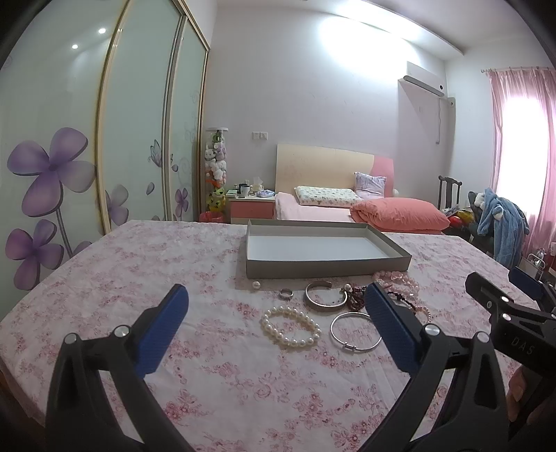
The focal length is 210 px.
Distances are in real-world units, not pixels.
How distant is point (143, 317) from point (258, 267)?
10.47 inches

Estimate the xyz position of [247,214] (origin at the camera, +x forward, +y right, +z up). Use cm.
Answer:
(215.4, -29.8, 13.2)

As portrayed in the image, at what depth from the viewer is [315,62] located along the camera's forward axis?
1953 millimetres

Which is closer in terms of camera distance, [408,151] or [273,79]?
[273,79]

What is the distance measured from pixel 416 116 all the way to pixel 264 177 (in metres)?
2.282

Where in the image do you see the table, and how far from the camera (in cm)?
(104, 278), 27.6 cm

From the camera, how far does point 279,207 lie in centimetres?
194.1

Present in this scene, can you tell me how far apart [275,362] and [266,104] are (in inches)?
96.57

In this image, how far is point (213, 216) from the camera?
214.4cm

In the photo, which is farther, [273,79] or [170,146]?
[273,79]

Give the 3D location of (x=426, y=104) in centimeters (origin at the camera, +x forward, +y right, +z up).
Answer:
(213.3, 215.2, 176.6)

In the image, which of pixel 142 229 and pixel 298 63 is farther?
pixel 298 63

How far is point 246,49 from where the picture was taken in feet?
6.078

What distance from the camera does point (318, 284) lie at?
33.3 cm

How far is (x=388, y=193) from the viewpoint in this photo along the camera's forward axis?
7.862 feet

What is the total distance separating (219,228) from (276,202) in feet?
5.182

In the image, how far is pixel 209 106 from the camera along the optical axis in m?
2.071

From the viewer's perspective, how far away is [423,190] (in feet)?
8.327
